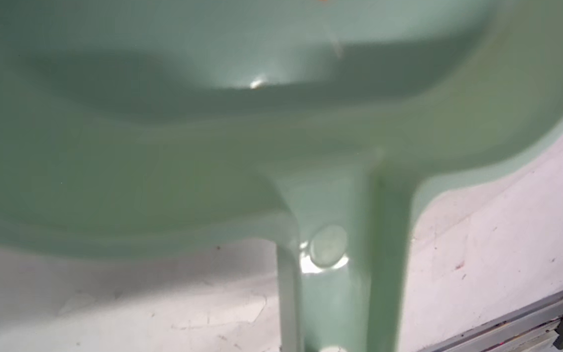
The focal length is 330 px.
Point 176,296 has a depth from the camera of ten centimetres.
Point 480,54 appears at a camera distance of eight centimetres.
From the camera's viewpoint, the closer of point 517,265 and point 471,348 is point 517,265.
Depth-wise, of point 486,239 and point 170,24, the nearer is point 170,24.
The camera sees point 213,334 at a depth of twelve centimetres.
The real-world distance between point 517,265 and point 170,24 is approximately twenty-one centimetres.
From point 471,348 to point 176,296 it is twenty-two centimetres.
